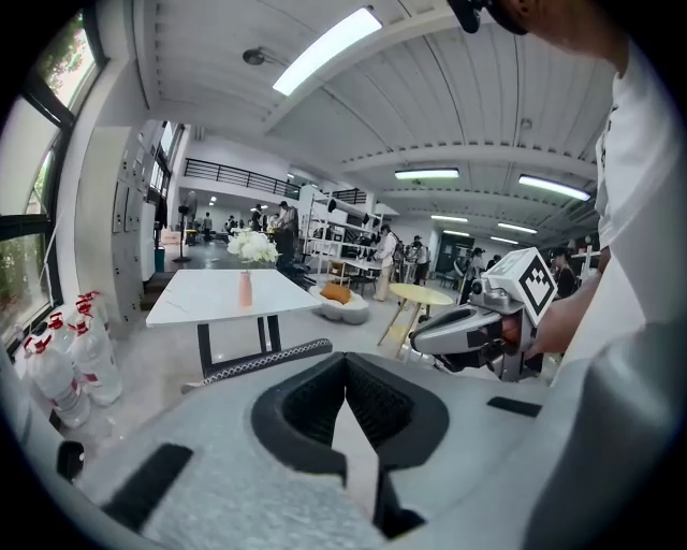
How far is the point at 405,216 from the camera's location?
15.834ft

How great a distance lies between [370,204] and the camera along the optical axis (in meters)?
4.447

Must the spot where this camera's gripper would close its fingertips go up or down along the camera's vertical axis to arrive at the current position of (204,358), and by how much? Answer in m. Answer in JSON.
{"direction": "down", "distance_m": 0.330}

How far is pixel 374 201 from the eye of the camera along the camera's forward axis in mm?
4438

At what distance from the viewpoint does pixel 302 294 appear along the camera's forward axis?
2.750 ft

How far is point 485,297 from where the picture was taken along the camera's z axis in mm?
168

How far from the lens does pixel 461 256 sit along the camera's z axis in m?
4.656

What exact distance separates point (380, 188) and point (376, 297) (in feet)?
10.506

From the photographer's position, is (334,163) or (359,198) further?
(359,198)

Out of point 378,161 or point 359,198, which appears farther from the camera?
point 359,198

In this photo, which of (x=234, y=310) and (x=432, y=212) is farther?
(x=432, y=212)

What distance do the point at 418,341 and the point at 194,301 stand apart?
76.8cm

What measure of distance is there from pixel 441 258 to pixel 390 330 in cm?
458.9

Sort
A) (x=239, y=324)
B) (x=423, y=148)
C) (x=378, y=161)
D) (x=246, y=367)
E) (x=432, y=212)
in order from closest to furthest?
(x=246, y=367) → (x=239, y=324) → (x=423, y=148) → (x=378, y=161) → (x=432, y=212)

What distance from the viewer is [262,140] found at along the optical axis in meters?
2.277

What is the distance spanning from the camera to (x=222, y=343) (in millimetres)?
1245

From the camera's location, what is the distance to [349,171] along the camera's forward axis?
3.396 metres

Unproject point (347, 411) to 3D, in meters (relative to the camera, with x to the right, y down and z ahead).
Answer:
(0.037, 0.926, 0.894)

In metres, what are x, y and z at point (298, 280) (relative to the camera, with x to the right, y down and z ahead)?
(-0.852, 0.135, 3.160)

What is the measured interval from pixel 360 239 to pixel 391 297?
1734 millimetres

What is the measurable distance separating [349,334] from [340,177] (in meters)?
3.572

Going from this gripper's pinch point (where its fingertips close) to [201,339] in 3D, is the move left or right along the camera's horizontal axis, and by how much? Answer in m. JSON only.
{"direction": "left", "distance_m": 0.624}

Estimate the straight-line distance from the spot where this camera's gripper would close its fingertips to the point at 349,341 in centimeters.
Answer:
177.7

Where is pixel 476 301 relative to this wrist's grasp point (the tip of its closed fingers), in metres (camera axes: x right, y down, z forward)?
(0.178, -0.016, 0.076)

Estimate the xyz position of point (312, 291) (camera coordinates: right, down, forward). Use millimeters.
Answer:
(-404, 245, 2233)

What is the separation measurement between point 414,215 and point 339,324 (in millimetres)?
4359

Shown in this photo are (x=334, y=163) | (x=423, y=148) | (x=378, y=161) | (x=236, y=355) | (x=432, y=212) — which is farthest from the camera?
(x=432, y=212)
